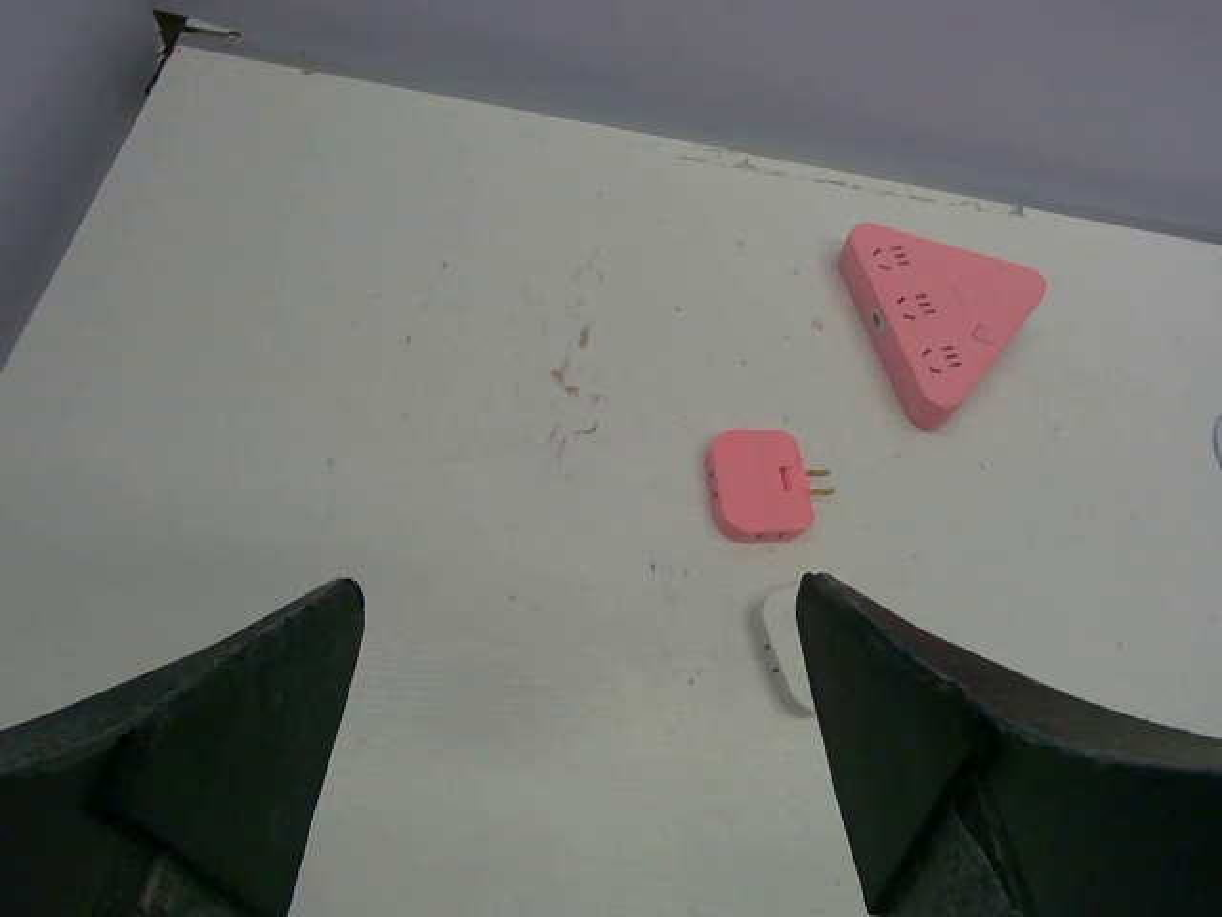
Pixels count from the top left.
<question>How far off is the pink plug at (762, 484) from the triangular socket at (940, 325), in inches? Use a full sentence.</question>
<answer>The pink plug at (762, 484) lies at a distance from the triangular socket at (940, 325) of about 6.7 inches.</answer>
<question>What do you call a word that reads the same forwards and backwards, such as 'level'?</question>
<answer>A palindrome</answer>
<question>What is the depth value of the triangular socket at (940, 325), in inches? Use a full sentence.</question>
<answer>From the lens, the triangular socket at (940, 325) is about 18.8 inches away.</answer>
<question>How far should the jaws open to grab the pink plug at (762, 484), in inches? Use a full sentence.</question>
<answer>From the image, the width of the pink plug at (762, 484) is estimated at 2.4 inches.</answer>
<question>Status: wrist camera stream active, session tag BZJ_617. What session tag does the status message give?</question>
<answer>The session tag is BZJ_617.</answer>
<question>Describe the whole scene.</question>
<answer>A pink triangular power socket and a smaller pink plug adapter lie on a scuffed white surface with grey walls or panels along its edges. A white item with small dark slots is partly hidden behind the right-hand gripper finger. Two dark gripper fingers reach in from the bottom corners, with nothing held between them.</answer>
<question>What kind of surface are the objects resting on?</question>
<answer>They are resting on a flat, whitish surface with scuffs and small dark marks.</answer>
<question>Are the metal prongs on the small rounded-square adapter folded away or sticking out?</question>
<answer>Sticking out</answer>
